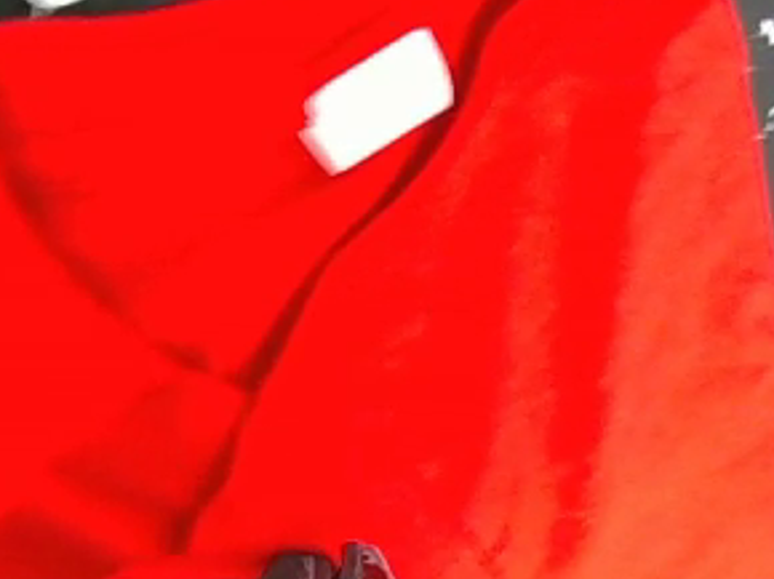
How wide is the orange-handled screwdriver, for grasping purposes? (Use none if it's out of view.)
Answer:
none
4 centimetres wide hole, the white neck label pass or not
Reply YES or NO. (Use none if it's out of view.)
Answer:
YES.
